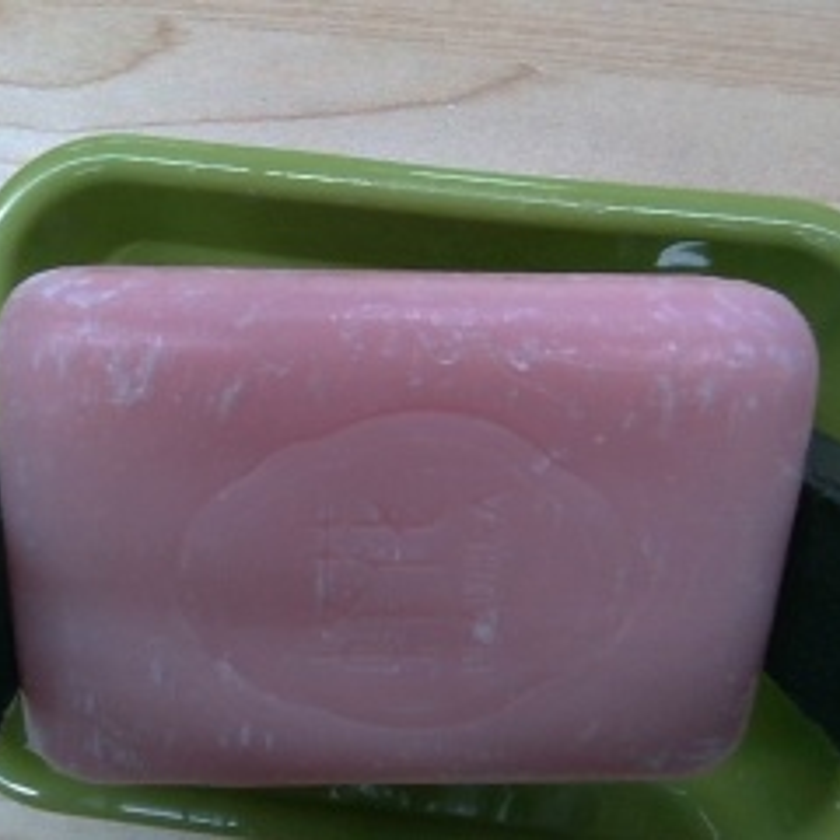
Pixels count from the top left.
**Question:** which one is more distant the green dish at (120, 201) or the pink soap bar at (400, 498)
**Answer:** green dish

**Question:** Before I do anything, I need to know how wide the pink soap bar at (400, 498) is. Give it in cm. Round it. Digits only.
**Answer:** 5

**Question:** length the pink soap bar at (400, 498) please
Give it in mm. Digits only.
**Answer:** 75

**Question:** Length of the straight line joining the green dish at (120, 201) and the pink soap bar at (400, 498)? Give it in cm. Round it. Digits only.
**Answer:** 6

